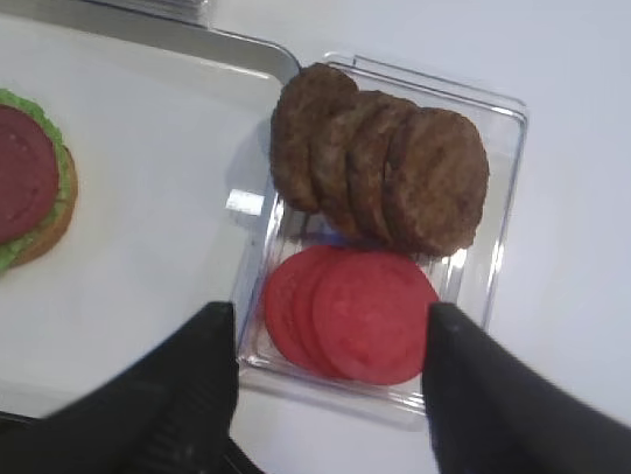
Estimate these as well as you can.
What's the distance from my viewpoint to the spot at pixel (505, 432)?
around 7.3 cm

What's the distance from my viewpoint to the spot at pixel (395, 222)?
around 31.7 cm

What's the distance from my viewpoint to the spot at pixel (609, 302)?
around 37.6 cm

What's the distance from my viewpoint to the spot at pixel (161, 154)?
around 37.3 cm

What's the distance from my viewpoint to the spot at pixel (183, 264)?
around 36.1 cm

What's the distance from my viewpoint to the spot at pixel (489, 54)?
around 40.4 cm

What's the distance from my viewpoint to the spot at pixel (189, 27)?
around 36.3 cm

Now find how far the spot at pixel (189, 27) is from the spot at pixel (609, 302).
around 32.7 cm

